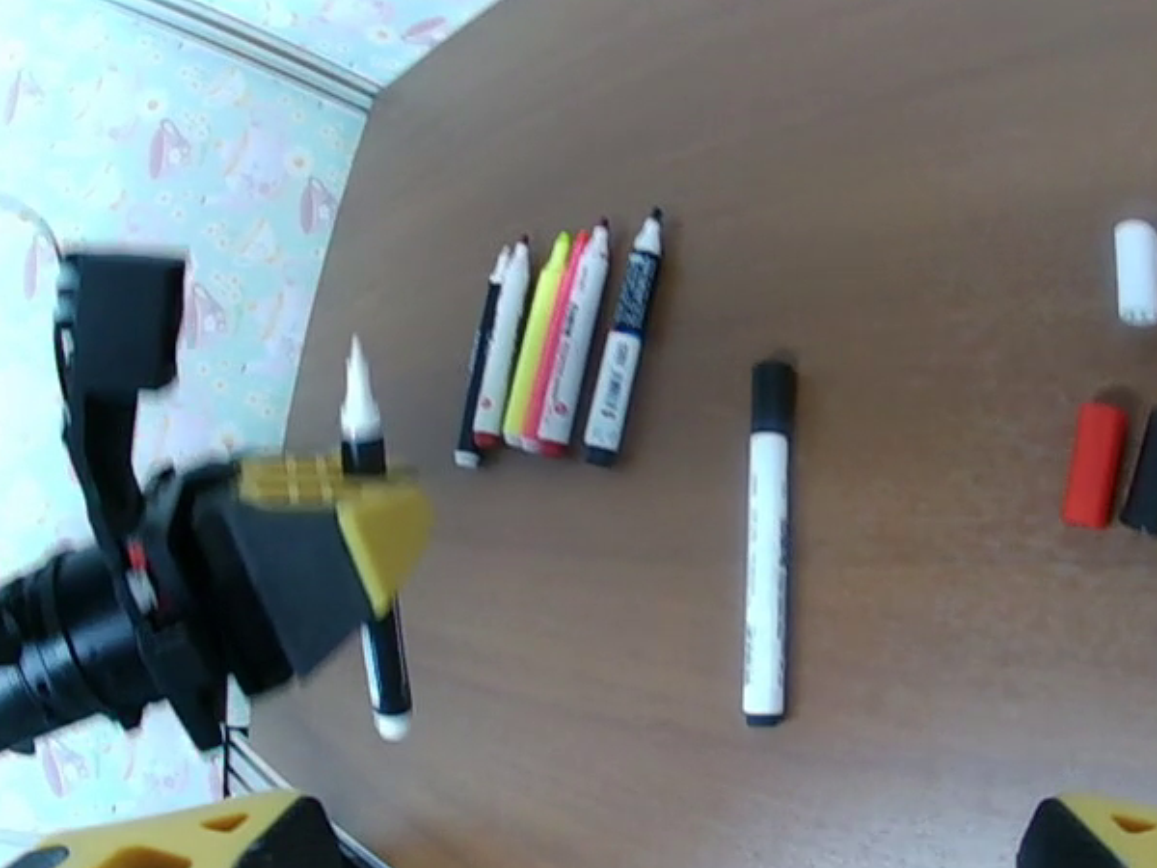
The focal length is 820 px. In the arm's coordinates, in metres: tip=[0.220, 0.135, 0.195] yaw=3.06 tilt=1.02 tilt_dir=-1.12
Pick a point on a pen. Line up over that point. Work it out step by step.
Pen: pixel (363, 452)
Spot straight below the gripper: (1080, 734)
Gap right in the image ~ -0.165 m
Gap up in the image ~ 0.092 m
Image right, in the arm's axes = (cos(yaw), sin(yaw)) = (cos(3.06), sin(3.06)) = (-0.997, 0.082)
Image up, in the arm's axes = (-sin(yaw), cos(yaw)) = (-0.082, -0.997)
Move = gap right * image right + gap up * image up = -0.165 * (-0.997, 0.082) + 0.092 * (-0.082, -0.997) = (0.157, -0.105) m
New position = tip + move = (0.220, 0.135) + (0.157, -0.105) = (0.377, 0.030) m
Length of the move = sqrt(0.157**2 + (-0.105)**2) = 0.189 m
Lined up before moving (within 0.02 m)? 0.189 >= 0.02, so no
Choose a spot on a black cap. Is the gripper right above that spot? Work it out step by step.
Black cap: pixel (776, 379)
Spot straight below the gripper: (1080, 734)
Gap right in the image ~ -0.105 m
Gap up in the image ~ 0.146 m
Image right, in the arm's axes = (cos(yaw), sin(yaw)) = (cos(3.06), sin(3.06)) = (-0.997, 0.082)
Image up, in the arm's axes = (-sin(yaw), cos(yaw)) = (-0.082, -0.997)
Move = gap right * image right + gap up * image up = -0.105 * (-0.997, 0.082) + 0.146 * (-0.082, -0.997) = (0.093, -0.154) m
New position = tip + move = (0.220, 0.135) + (0.093, -0.154) = (0.313, -0.019) m
Length of the move = sqrt(0.093**2 + (-0.154)**2) = 0.180 m
Lined up (within 0.02 m)? 0.180 >= 0.02, so no
